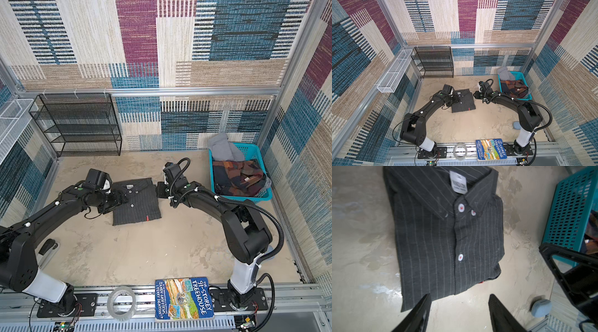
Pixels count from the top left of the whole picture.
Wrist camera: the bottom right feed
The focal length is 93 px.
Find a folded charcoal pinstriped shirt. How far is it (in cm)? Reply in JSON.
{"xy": [441, 237], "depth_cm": 14.2}
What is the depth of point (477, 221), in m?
0.17
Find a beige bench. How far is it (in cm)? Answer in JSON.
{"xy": [360, 252], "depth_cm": 13.1}
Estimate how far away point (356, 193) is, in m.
0.12
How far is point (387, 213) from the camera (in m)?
0.14
